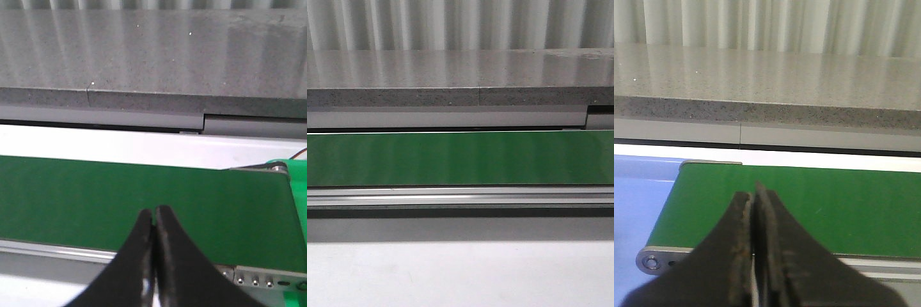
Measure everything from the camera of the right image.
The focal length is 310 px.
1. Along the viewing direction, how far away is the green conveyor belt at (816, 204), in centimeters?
33.9 centimetres
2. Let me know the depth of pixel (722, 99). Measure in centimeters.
55.6 centimetres
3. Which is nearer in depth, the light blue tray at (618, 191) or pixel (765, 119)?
the light blue tray at (618, 191)
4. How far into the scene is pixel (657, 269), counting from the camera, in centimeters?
26.8 centimetres
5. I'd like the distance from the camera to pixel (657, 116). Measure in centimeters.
56.4 centimetres
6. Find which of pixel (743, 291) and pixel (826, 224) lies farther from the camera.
pixel (826, 224)
